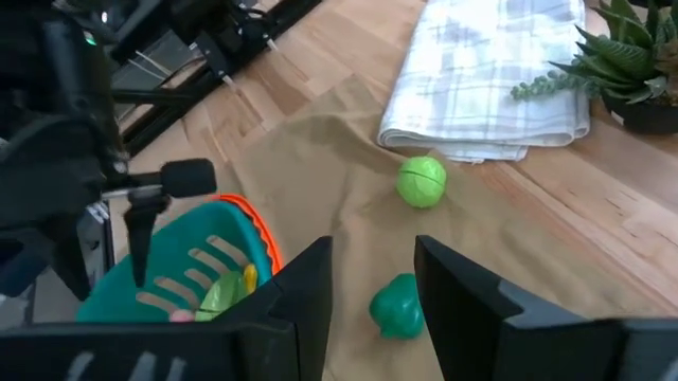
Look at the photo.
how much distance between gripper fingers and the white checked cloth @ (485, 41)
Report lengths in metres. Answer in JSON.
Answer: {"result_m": 0.393}
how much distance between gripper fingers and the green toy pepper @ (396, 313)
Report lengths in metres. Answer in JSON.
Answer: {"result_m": 0.191}
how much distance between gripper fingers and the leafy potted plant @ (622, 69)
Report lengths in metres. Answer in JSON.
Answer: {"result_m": 0.276}
